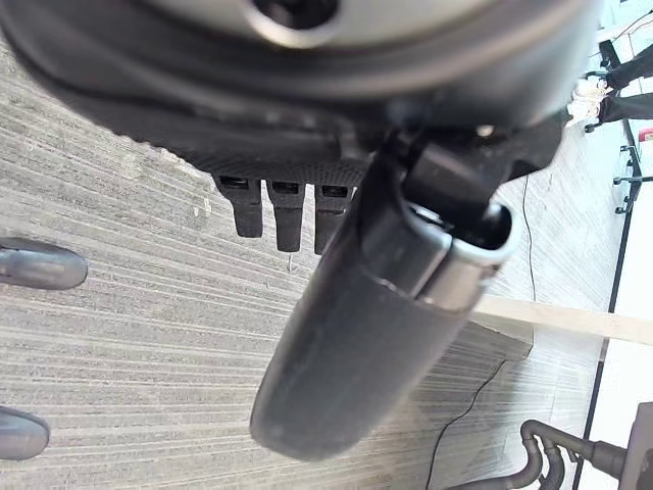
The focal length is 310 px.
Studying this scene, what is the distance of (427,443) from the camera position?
107.3 centimetres

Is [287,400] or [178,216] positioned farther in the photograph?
[178,216]

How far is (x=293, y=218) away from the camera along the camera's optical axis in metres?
0.14

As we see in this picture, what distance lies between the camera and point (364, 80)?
5.1cm

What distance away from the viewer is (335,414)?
63mm

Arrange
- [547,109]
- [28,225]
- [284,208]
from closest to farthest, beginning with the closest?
[547,109], [284,208], [28,225]

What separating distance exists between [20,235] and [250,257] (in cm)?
35.2

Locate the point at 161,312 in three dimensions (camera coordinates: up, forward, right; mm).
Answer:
(-101, 570, -323)

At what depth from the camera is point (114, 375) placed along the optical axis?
1.748 feet

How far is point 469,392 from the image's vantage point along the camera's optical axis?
4.036ft

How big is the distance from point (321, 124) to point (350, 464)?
100.0cm

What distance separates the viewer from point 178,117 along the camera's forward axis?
0.178ft

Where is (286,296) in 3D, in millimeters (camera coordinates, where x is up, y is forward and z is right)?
(-90, 720, -122)

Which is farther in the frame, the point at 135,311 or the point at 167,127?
the point at 135,311

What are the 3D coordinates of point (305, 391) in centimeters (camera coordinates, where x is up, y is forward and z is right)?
(-2.7, 6.2, -0.7)

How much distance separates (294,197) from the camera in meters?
0.12

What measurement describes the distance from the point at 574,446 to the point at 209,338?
1.05m

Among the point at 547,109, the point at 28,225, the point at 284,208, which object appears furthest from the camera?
the point at 28,225

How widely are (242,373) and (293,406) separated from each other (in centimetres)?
66.6

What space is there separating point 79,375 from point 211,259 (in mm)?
275

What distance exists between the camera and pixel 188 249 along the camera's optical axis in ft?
1.95

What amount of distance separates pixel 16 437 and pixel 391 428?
854 millimetres
